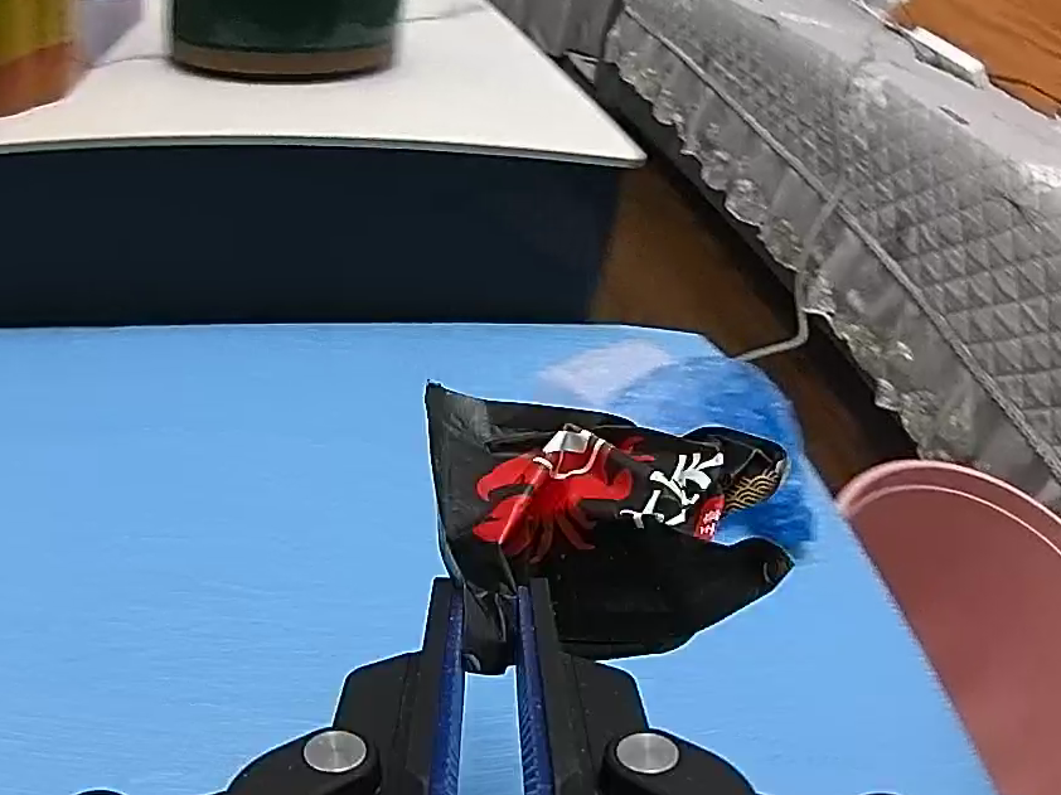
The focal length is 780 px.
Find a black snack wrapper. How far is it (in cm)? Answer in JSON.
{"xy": [594, 504], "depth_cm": 12.6}
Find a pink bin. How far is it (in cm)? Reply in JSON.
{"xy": [1035, 641], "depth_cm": 41.6}
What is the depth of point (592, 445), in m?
0.134
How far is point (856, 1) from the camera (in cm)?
150.8
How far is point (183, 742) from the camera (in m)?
0.208
